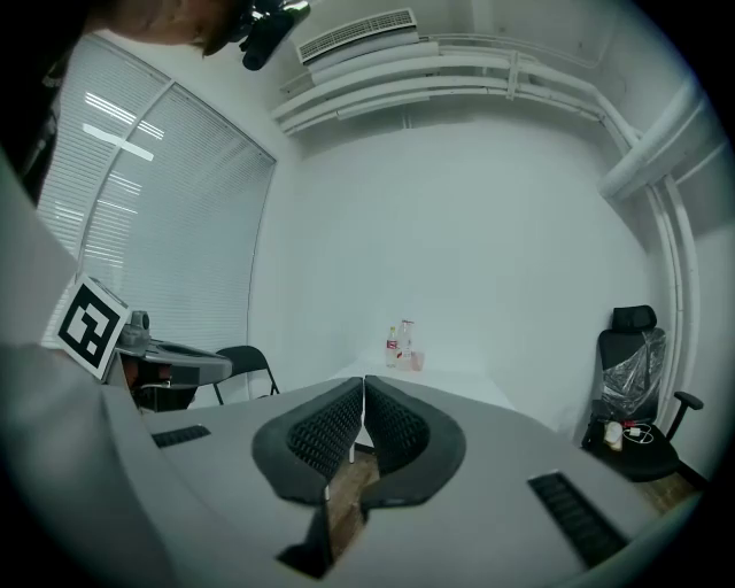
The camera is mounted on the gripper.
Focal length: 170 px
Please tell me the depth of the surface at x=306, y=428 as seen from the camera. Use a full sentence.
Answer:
The distance between the lens and the surface at x=306, y=428 is 2.3 in.
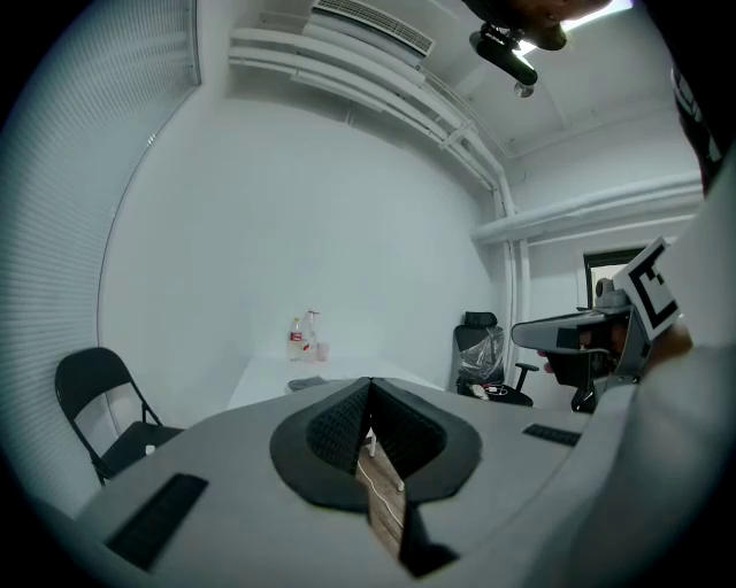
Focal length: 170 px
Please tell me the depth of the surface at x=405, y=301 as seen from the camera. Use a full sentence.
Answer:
The distance between the lens and the surface at x=405, y=301 is 52.0 in.
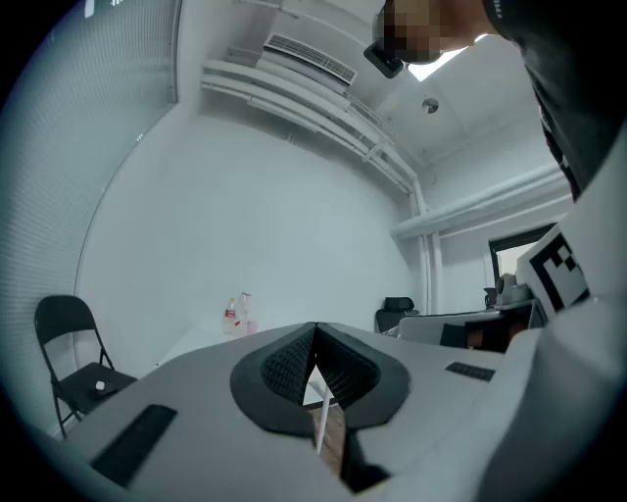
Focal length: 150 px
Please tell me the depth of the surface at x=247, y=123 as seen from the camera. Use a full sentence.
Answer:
The distance between the lens and the surface at x=247, y=123 is 53.7 in.
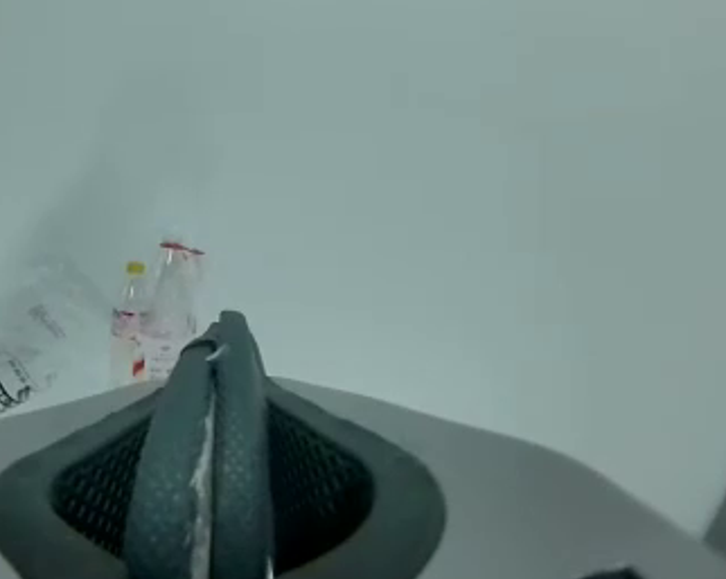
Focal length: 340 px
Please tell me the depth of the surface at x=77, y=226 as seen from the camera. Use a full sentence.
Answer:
The distance between the lens and the surface at x=77, y=226 is 17.9 in.
